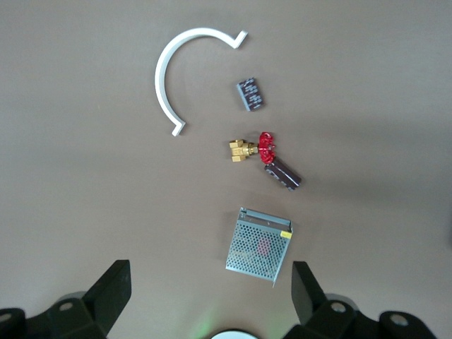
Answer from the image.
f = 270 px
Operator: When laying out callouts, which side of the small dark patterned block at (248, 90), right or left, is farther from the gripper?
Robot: right
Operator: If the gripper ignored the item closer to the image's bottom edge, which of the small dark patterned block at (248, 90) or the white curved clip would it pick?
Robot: the white curved clip
